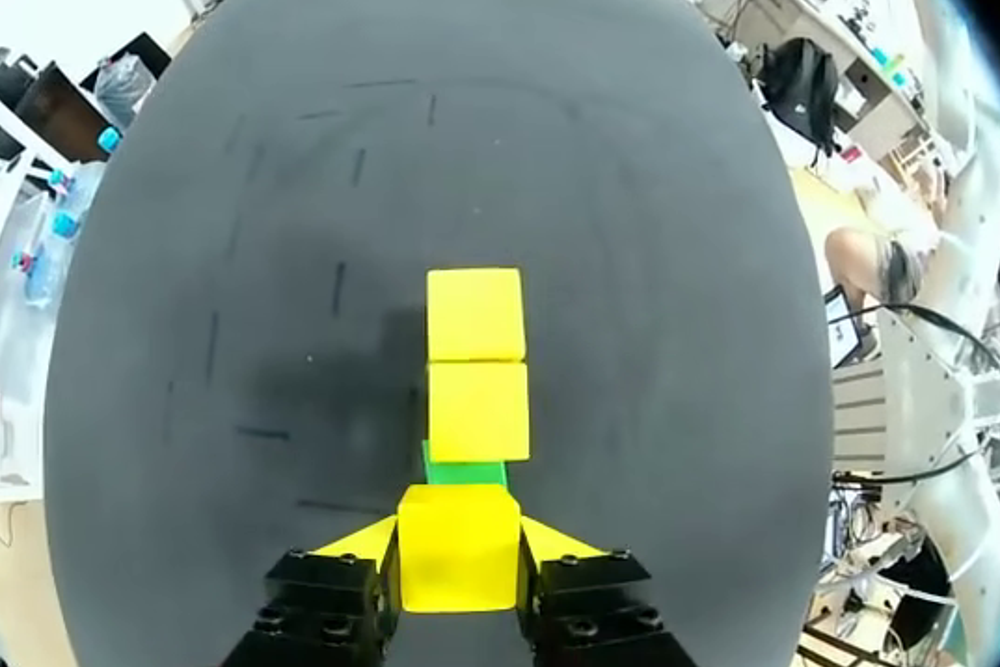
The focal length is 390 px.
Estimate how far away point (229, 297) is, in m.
0.22
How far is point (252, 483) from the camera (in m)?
0.20
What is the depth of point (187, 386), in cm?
20.8
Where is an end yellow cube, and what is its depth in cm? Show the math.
Location: (479, 410)
Edge pixels: (429, 412), (527, 412)
Size in the image = 527 - 429 = 98 px
Real size ≈ 3.0 cm
Depth = focal length * real size / size in the image = 390 * 3.0 / 98 = 11.9 cm
